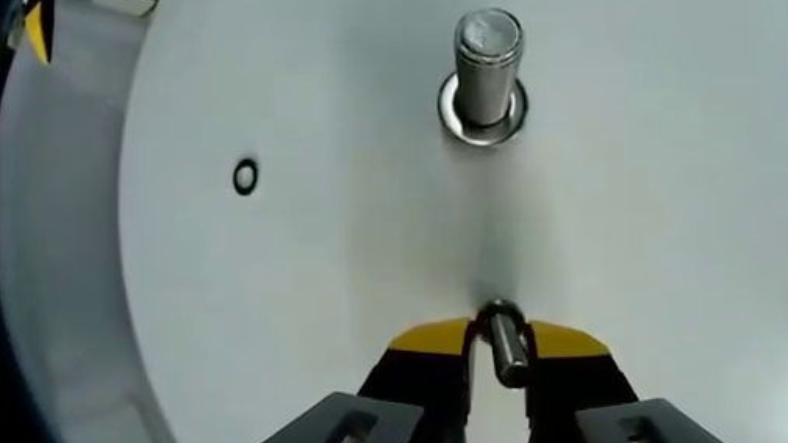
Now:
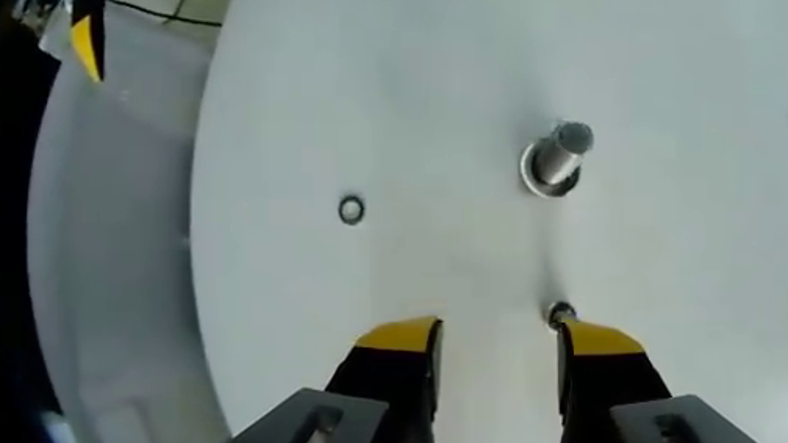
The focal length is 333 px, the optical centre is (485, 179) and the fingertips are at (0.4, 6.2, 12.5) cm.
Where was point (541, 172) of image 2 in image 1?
[469, 111]
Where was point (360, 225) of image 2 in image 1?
[254, 194]
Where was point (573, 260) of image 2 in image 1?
[526, 230]
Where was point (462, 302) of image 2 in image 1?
[385, 287]
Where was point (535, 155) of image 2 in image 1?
[456, 90]
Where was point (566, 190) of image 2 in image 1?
[509, 134]
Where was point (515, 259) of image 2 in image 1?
[446, 231]
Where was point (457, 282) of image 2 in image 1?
[377, 262]
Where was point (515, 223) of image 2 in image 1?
[440, 183]
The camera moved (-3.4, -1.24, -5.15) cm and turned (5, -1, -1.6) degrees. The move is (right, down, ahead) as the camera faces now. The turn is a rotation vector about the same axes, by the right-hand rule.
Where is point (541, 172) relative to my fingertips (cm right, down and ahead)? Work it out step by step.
In image 1: (469, 111)
Lens distortion: small
Without the rotation = (469, 111) rotated by (-5, 1, 1.6) degrees = (476, 141)
Parallax in x = 476 − 541 = -65 px
Pixels from centre = 476 − 485 = -9 px
Depth = (focal length × move right − pixels from centre × move ahead) ÷ parallax = (333 × (-3.4) − (-9) × (-5.15)) ÷ (-65) = (-1132.2 − 46.35) ÷ (-65) = -1178.55 ÷ (-65) = 18.1 cm
Right of the camera = (x − centre x) × depth ÷ focal length = (541 − 485) × 18.1 ÷ 333 = 3.0 cm
Down from the camera = (y − centre y) × depth ÷ focal length = (172 − 179) × 18.1 ÷ 333 = -0.4 cm
From the fingertips = (right, down, depth) − fingertips = (3.0, -0.4, 18.1) − (0.4, 6.2, 12.5) = (2.6, -6.6, 5.6) cm
Between the fingers? no
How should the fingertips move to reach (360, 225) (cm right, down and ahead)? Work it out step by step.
In image 1: (254, 194)
Lens distortion: too large to triangulate
Depth ≈ 19.4 cm
Right of the camera ≈ -7.7 cm
Down from the camera ≈ 2.8 cm
From the fingertips = (right, down, depth) − fingertips = (-7.7, 2.8, 19.4) − (0.4, 6.2, 12.5) = (-8.1, -3.4, 6.9) cm
Between the fingers? no
